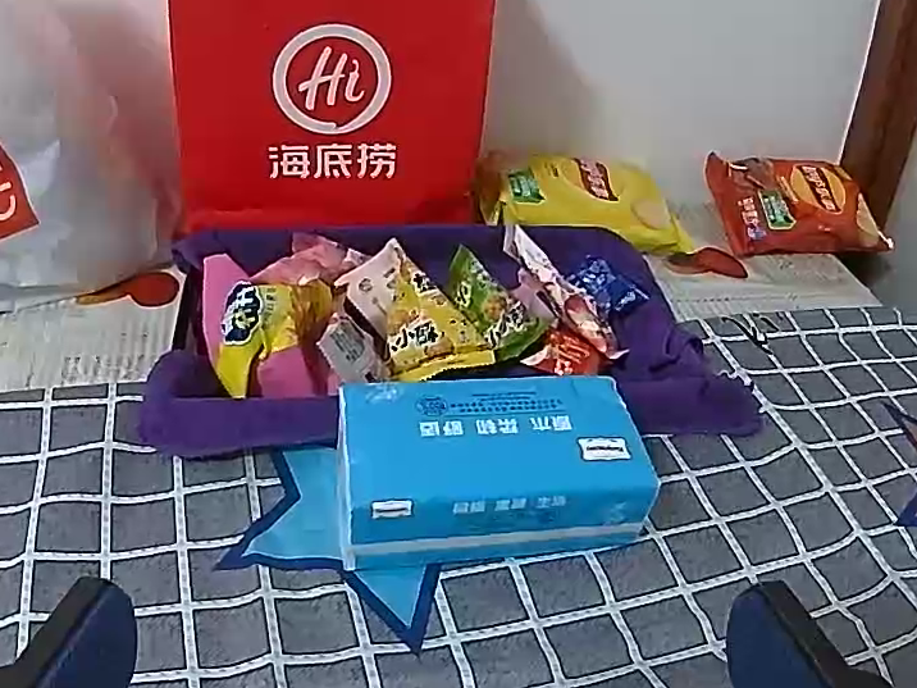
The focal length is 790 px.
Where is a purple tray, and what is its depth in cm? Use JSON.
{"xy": [662, 379], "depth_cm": 50.6}
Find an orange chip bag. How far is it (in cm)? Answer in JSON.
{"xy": [769, 200], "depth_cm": 69.5}
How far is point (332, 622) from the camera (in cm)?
36.5
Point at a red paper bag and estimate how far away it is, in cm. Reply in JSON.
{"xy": [328, 39], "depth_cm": 50.9}
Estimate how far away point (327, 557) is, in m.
0.40
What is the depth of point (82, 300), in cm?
56.3
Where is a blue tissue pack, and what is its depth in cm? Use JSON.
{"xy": [448, 466], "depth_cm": 37.6}
